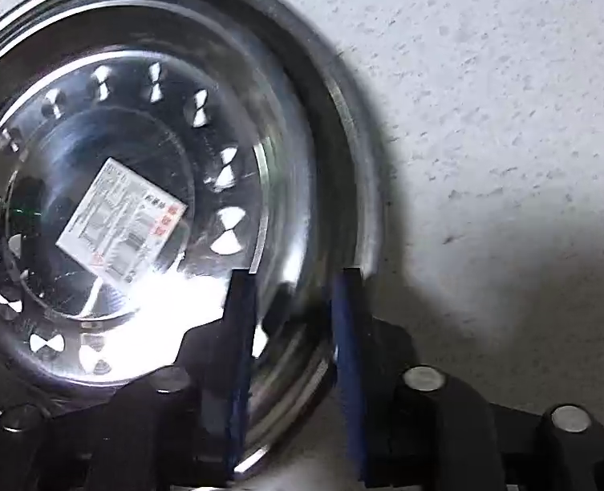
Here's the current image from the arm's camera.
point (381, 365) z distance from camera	9.1 centimetres
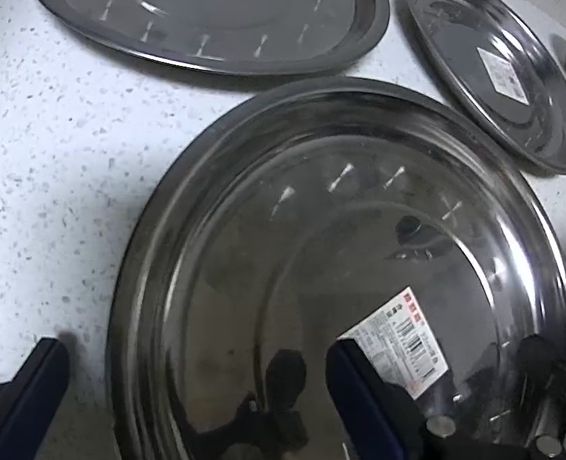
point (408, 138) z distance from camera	18.0 centimetres
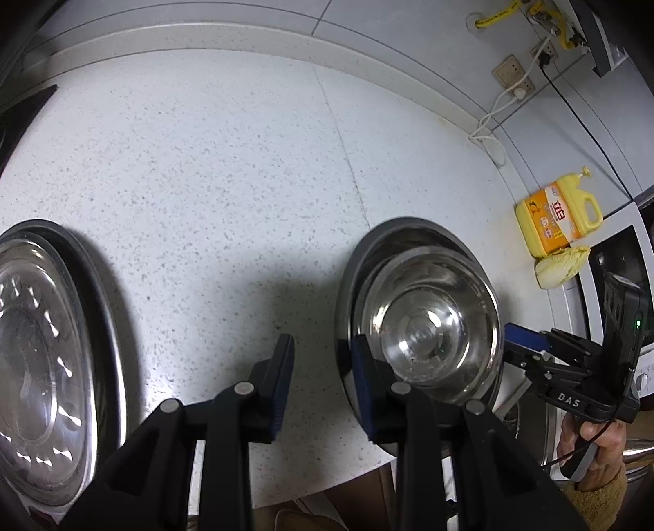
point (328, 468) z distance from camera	14.3 centimetres
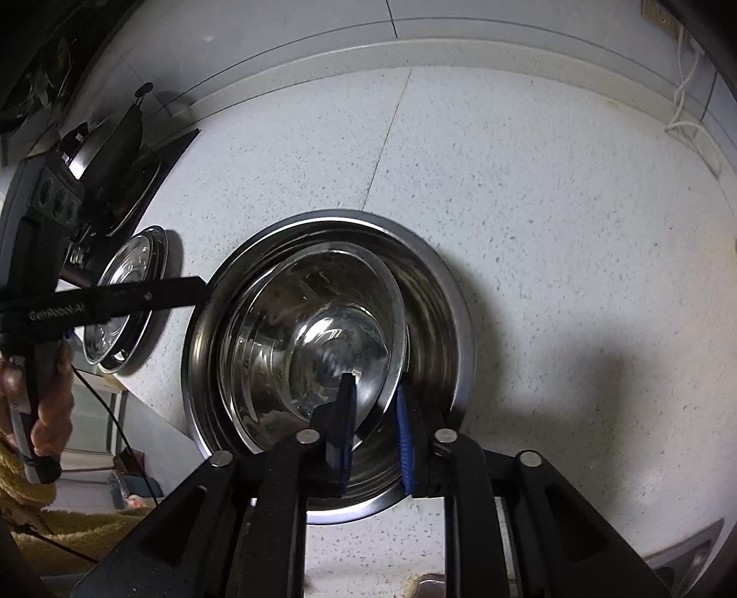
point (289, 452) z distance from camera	6.9 centimetres
